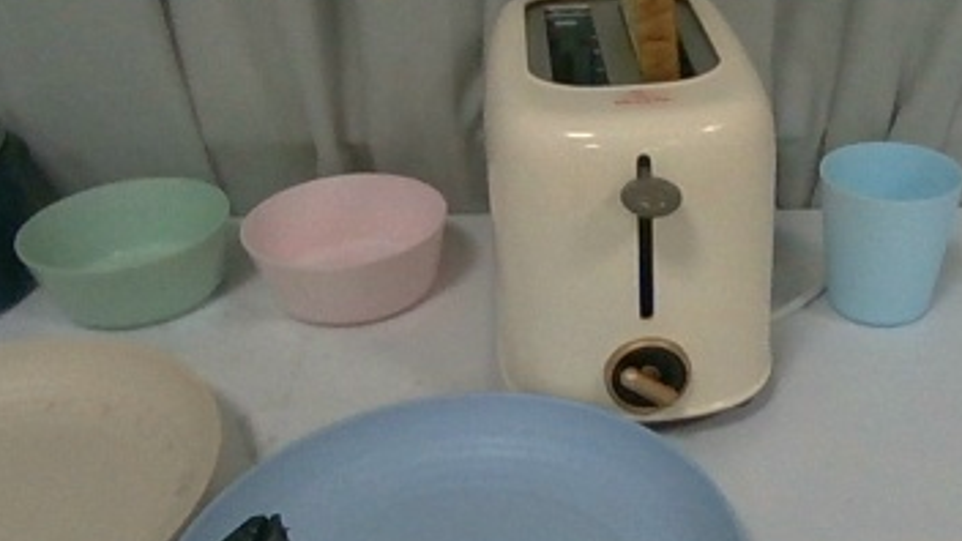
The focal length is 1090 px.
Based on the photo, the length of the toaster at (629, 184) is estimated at 0.18 m.
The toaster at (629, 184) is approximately 0.12 m in width.
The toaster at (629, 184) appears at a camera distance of 0.44 m.
